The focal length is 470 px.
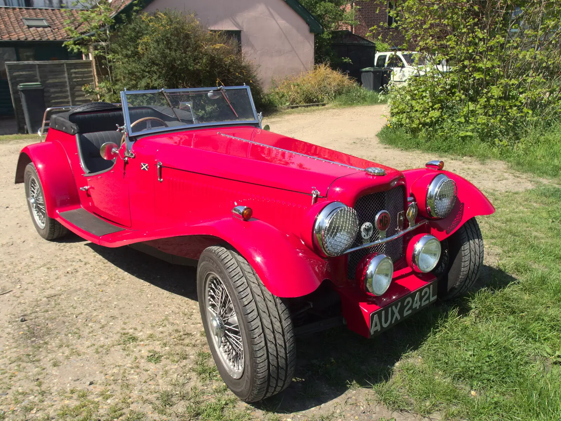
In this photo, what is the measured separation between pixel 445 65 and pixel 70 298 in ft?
24.9

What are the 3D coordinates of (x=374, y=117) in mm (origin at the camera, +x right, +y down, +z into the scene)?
(2595, -2547, 12828)

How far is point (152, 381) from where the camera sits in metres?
2.77

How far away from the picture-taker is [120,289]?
3.85 metres

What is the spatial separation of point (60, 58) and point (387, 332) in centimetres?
1612

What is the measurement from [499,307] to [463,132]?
18.3ft

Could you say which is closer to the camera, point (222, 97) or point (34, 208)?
point (222, 97)

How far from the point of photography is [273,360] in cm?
235

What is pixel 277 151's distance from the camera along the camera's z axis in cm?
323

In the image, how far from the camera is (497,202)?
5715 millimetres

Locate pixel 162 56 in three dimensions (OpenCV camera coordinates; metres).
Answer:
(-3.18, -4.14, 12.56)

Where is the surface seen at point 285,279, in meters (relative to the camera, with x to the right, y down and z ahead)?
(0.03, 0.34, 2.30)

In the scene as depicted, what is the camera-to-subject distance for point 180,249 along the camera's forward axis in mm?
3209

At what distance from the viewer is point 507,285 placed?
3684 millimetres

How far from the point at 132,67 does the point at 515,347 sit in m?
12.1

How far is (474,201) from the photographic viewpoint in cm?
330

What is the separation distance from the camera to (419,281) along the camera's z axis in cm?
288

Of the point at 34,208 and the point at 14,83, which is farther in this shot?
the point at 14,83

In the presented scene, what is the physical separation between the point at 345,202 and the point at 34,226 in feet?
13.2

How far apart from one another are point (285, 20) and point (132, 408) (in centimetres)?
1596

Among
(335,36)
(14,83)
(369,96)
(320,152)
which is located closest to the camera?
(320,152)

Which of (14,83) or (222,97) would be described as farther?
(14,83)

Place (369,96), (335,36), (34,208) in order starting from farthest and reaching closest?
(335,36) > (369,96) > (34,208)
